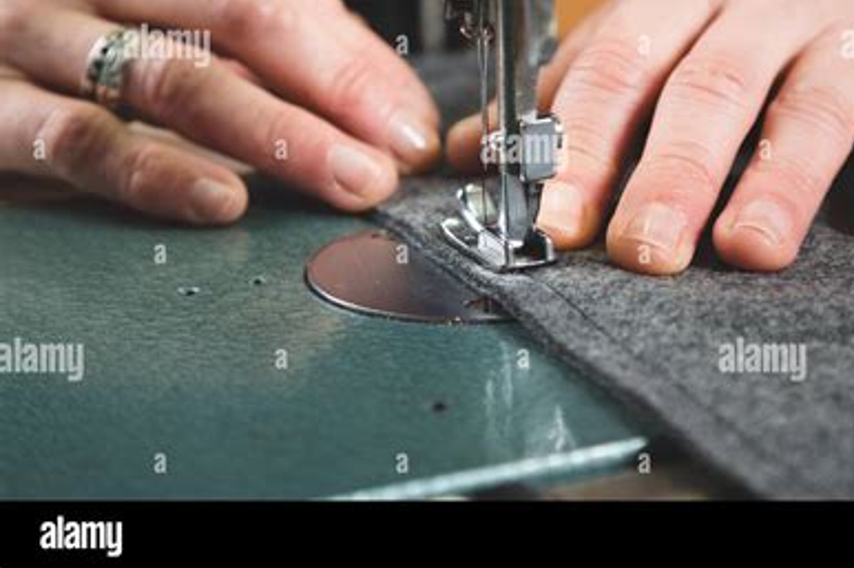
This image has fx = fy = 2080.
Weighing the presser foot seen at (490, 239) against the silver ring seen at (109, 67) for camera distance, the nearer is the presser foot.
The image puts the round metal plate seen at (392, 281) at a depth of 18 inches.
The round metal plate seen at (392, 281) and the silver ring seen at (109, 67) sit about 4 inches from each other.
